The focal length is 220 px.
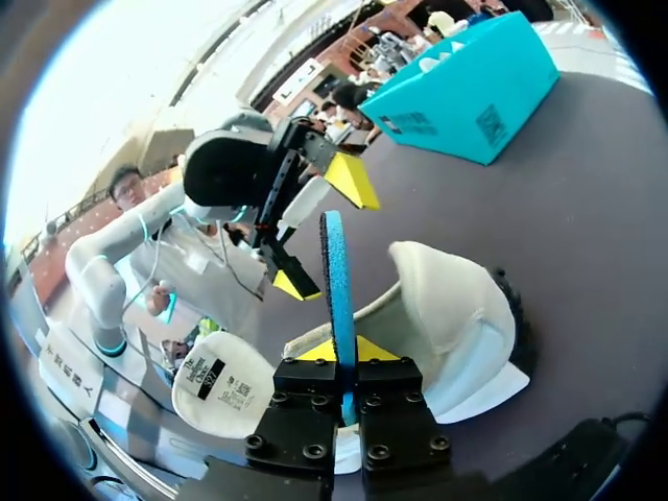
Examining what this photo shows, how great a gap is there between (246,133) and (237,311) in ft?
2.882

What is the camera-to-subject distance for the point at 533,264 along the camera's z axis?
0.131 meters

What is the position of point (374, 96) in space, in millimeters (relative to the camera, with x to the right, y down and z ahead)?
(65, -408, 448)

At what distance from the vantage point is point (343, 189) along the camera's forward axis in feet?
0.421

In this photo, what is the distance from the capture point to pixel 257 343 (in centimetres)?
53.2

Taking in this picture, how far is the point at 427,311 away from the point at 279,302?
537 mm

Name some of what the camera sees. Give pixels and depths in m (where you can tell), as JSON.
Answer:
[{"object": "insole", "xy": [336, 283]}, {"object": "shoe", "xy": [454, 325], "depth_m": 0.075}]

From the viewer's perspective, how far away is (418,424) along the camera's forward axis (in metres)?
0.049

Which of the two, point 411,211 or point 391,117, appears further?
point 391,117

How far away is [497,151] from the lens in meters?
0.210

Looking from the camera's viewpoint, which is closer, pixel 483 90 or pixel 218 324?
pixel 483 90

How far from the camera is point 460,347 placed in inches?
2.95

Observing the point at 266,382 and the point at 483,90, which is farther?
the point at 483,90

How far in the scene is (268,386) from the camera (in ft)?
0.414

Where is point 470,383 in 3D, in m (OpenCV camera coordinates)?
(0.058, 0.061, 0.081)

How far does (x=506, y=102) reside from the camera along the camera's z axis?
0.173 meters

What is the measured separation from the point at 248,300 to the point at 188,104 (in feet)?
20.305

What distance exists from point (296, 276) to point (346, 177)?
0.095 m
